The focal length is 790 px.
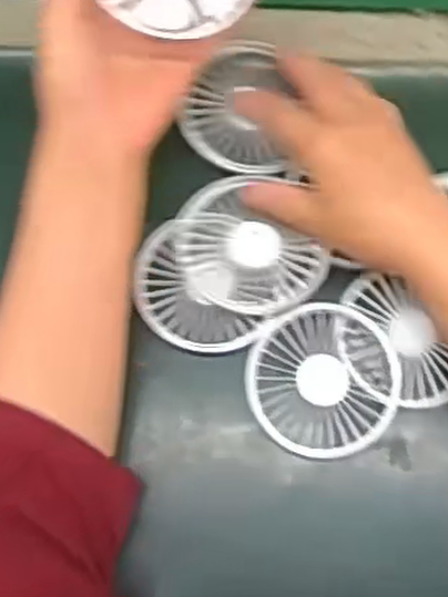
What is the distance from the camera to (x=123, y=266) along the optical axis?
0.434m

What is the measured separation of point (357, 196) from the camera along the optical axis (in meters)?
0.428

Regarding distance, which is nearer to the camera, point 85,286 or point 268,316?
point 85,286

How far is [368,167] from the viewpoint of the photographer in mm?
427

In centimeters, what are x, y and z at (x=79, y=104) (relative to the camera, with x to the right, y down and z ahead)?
(-7.5, -10.1, 41.5)

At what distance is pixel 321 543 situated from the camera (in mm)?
454

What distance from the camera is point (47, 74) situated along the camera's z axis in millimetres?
418

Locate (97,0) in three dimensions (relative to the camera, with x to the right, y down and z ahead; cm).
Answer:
(-6.7, -15.7, 42.0)

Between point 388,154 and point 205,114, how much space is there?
0.417 ft

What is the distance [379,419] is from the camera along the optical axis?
0.452m

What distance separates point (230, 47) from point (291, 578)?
1.078ft

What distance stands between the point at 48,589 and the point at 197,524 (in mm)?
126

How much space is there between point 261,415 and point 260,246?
101 millimetres

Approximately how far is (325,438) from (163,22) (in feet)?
0.822

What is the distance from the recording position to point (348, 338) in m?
0.468

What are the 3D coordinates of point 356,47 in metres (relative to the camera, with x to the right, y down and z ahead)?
(0.086, -0.163, 0.507)

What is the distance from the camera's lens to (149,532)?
46.1cm

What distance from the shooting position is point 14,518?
0.360 m

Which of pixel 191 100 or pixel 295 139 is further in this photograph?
pixel 191 100

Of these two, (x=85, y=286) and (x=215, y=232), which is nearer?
(x=85, y=286)

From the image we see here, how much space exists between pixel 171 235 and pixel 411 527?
22.8 cm
